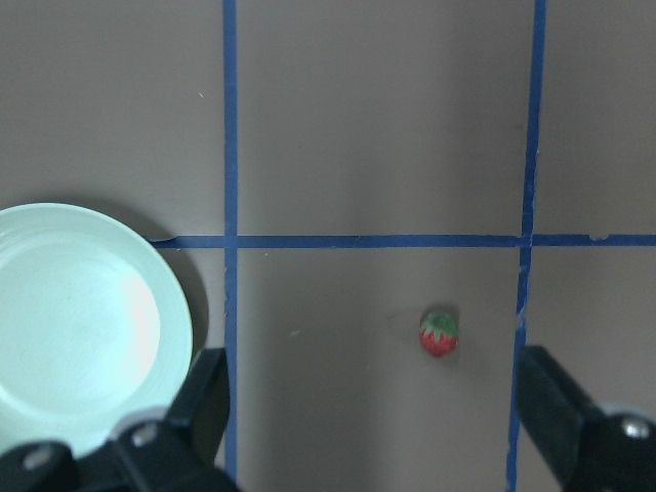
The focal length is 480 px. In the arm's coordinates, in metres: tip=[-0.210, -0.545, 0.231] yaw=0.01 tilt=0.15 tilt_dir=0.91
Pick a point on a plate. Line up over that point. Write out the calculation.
Plate: pixel (96, 322)
Where the gripper would land: (331, 267)
Offset right in the image ≈ -0.182 m
Offset up in the image ≈ -0.038 m
Image right, in the arm's axes = (cos(yaw), sin(yaw)) = (cos(0.01), sin(0.01)) = (1.000, 0.010)
Image up, in the arm's axes = (-sin(yaw), cos(yaw)) = (-0.010, 1.000)
Move = offset right × image right + offset up × image up = -0.182 × (1.000, 0.010) + (-0.038) × (-0.010, 1.000) = (-0.182, -0.040) m
New position = tip + move = (-0.210, -0.545) + (-0.182, -0.040) = (-0.392, -0.585) m
Length of the move = √((-0.182)² + (-0.040)²) = 0.186 m
Lined up before the move (within 0.02 m)? 0.186 ≥ 0.02, so no
